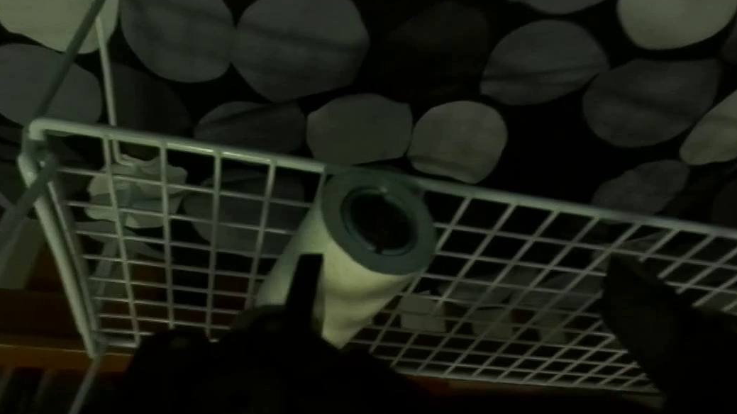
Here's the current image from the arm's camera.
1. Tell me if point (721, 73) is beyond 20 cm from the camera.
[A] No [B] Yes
[B]
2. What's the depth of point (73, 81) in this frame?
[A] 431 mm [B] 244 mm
[A]
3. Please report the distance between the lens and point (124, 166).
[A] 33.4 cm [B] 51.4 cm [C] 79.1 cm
[B]
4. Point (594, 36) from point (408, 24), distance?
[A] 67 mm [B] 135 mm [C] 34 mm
[B]
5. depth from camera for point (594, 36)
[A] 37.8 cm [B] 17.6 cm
[A]
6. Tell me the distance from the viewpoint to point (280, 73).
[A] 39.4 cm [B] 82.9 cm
[A]
